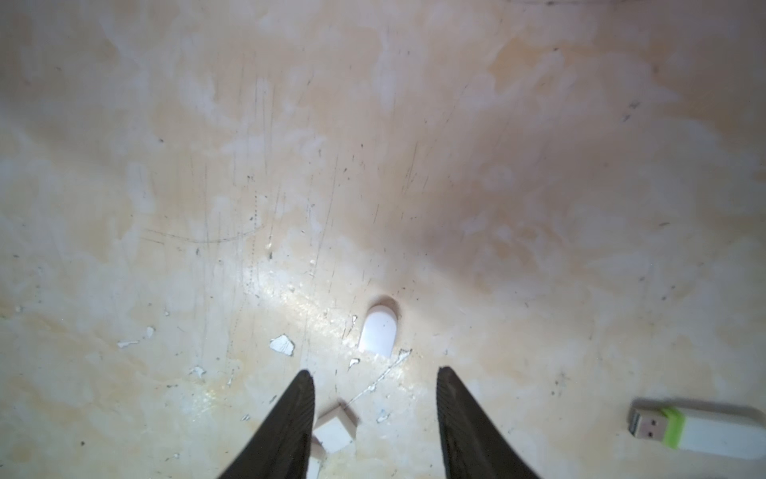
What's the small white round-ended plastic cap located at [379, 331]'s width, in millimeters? about 17 mm
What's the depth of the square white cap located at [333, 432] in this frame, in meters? about 0.144 m
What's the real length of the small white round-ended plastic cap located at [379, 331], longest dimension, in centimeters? about 2.4 cm
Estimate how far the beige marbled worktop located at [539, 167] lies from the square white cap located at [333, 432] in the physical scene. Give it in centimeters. about 15.9 cm
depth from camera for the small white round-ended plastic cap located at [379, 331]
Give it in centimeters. about 13.3 cm
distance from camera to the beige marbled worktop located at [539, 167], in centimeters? about 11.6 cm
